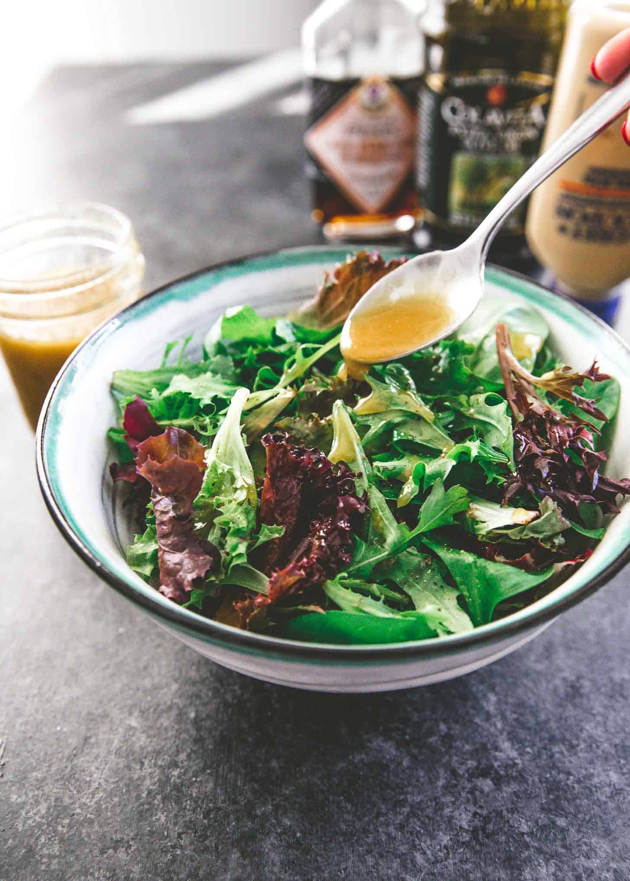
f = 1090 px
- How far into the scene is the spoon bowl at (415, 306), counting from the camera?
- 0.440 meters
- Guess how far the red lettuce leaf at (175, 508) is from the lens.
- 0.375 meters
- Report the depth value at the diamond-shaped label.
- 0.603 meters
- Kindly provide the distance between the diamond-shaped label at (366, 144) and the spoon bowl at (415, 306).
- 0.197 meters
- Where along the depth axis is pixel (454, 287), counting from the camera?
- 0.440 meters
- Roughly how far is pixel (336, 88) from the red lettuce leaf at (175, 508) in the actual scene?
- 0.303 meters
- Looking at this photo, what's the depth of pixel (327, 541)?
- 0.357 meters
